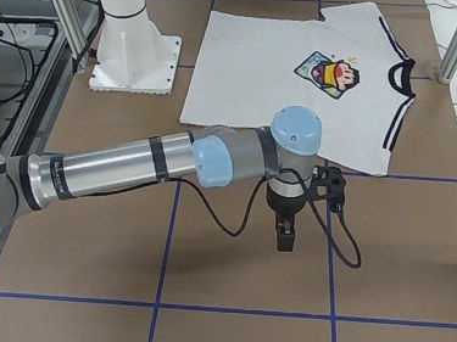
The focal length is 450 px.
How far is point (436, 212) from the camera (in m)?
1.16
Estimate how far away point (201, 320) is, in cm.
100.4
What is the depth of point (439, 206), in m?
1.18
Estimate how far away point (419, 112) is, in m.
1.37
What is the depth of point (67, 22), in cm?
133.5
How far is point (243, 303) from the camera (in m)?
1.03
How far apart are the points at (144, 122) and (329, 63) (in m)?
0.64
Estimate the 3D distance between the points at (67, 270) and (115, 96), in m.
0.58
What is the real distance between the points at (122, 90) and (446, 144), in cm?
98.6
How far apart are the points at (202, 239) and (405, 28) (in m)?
1.09
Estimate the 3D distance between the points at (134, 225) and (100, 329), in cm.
26.2
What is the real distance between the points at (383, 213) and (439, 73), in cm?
56.2
